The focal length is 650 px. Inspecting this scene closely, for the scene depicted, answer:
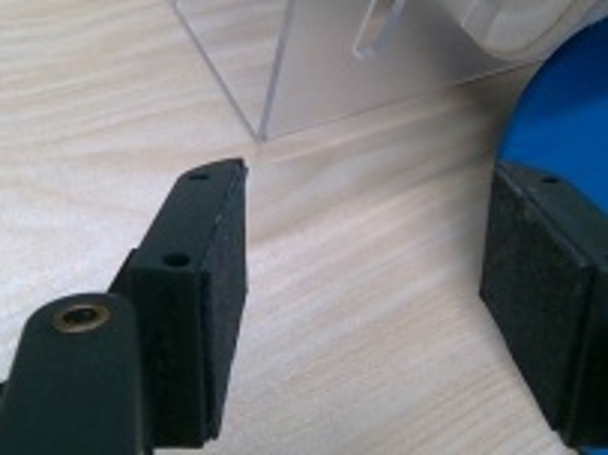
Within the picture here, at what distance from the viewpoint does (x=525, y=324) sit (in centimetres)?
9.5

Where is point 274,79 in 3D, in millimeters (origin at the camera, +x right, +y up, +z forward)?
(-8, 38, 167)

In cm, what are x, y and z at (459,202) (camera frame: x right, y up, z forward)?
(4.6, 0.8, 19.0)

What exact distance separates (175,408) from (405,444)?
0.078 metres

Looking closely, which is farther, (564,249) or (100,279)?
(100,279)

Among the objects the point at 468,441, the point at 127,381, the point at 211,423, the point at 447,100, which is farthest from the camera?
the point at 447,100

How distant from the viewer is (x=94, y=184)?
0.167m

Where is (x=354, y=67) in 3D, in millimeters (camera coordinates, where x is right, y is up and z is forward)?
(14, 44, 178)

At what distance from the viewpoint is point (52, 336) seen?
0.235 ft

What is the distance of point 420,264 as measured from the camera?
17.5 centimetres

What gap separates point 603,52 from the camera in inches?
7.65

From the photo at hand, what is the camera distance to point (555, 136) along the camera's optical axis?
0.621ft

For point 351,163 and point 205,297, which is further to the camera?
point 351,163

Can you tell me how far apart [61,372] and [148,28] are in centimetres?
15.8

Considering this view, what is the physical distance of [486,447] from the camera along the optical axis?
0.492ft

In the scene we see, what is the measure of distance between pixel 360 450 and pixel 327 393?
0.014 m

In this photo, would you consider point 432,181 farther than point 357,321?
Yes

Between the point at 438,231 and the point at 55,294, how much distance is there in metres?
0.101

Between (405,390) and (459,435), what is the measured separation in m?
0.016

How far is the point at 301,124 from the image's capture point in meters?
0.189

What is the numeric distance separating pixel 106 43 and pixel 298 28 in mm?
72

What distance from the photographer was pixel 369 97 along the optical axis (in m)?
0.195

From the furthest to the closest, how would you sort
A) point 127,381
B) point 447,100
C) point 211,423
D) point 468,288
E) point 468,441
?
point 447,100
point 468,288
point 468,441
point 211,423
point 127,381
